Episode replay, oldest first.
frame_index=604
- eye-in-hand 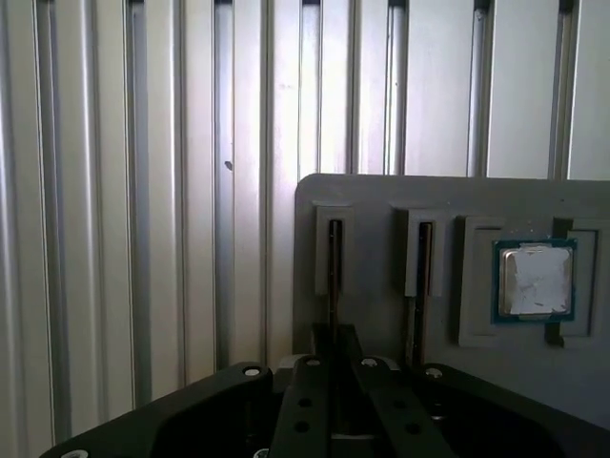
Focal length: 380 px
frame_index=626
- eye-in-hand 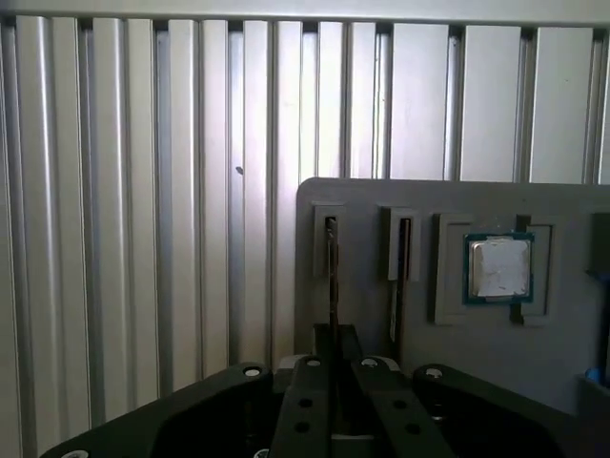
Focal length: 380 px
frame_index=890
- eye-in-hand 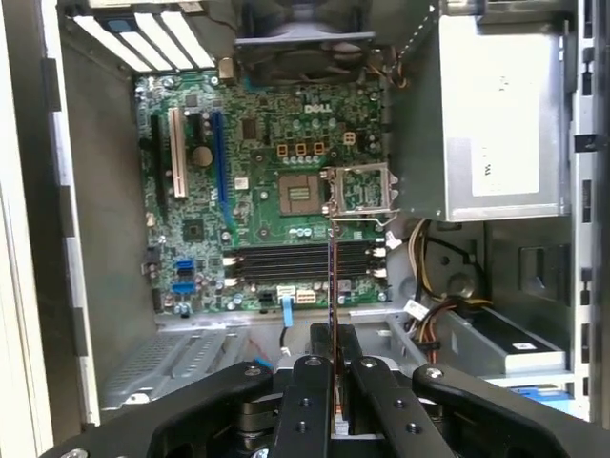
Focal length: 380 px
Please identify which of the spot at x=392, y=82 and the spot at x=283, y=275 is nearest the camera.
Between the spot at x=392, y=82 and the spot at x=283, y=275, the lens is nearest to the spot at x=392, y=82.
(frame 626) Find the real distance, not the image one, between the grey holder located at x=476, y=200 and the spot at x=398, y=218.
The grey holder located at x=476, y=200 and the spot at x=398, y=218 sit about 5.2 centimeters from each other.
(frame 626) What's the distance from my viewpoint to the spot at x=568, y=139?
The distance from the camera to the spot at x=568, y=139 is 20.5 centimeters.
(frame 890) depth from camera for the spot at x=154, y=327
Seen from the camera, the spot at x=154, y=327 lies at a depth of 39.7 centimeters.
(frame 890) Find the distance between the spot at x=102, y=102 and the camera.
The image puts the spot at x=102, y=102 at a depth of 31.9 centimeters.
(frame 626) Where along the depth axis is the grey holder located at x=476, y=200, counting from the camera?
In camera coordinates, the grey holder located at x=476, y=200 has a depth of 19.8 centimeters.
